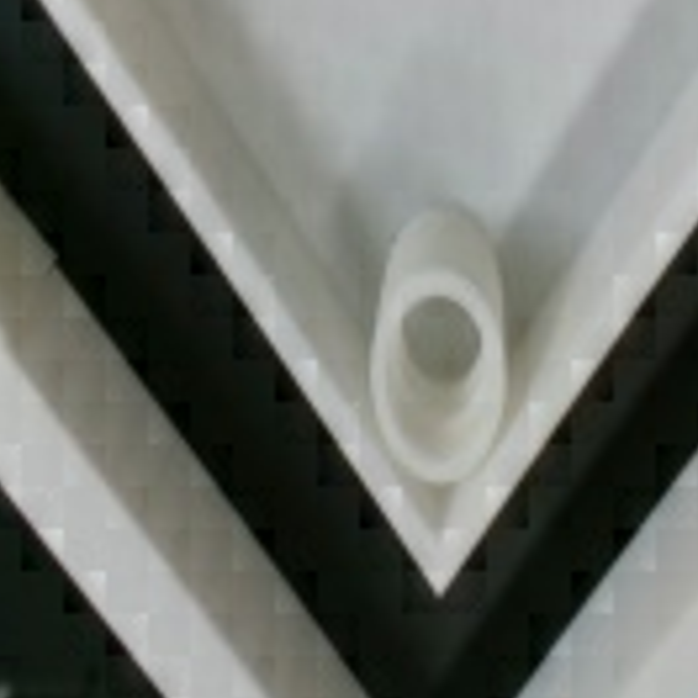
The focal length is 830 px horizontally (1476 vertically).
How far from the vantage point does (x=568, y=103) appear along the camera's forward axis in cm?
20.6

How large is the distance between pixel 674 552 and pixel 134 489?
0.472ft

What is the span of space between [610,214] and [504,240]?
2.7cm

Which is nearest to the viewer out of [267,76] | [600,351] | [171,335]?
[600,351]

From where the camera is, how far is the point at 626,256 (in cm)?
18.8

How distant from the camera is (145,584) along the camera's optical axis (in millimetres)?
229

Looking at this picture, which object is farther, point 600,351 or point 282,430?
point 282,430

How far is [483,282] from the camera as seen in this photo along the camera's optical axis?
19.7 cm

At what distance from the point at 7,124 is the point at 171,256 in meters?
0.046

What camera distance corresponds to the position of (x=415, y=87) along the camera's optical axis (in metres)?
0.210

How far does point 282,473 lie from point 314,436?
0.012m

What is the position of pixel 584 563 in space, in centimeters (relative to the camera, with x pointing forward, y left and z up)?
(23.8, -6.8, -3.5)

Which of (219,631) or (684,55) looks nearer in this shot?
(684,55)

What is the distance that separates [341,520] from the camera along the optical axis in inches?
9.63

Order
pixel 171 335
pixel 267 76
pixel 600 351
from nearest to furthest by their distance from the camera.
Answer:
pixel 600 351 → pixel 267 76 → pixel 171 335

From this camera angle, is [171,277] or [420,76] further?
[171,277]

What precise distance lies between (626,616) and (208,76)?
0.136m

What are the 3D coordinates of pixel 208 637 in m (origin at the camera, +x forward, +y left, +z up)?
(0.231, 0.038, -0.044)

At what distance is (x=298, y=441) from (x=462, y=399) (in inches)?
2.04

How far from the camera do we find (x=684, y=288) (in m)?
0.214

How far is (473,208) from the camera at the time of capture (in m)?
0.218

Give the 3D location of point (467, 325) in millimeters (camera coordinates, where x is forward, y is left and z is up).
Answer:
(226, -33, 4)

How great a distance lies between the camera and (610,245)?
20.0 centimetres
